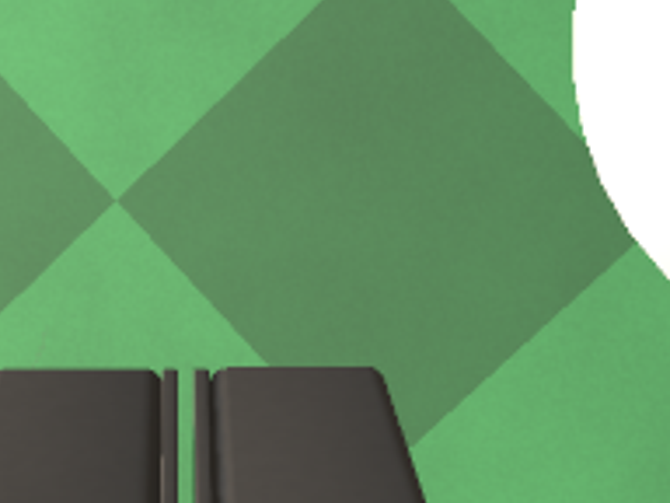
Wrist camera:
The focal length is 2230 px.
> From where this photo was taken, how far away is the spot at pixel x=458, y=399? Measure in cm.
28.2cm.
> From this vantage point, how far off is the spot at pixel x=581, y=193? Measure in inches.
10.9in.
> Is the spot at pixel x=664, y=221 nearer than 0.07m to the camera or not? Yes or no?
No.
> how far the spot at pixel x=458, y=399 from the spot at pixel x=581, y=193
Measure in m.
0.030m.
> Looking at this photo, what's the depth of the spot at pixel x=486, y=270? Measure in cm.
28.0cm.
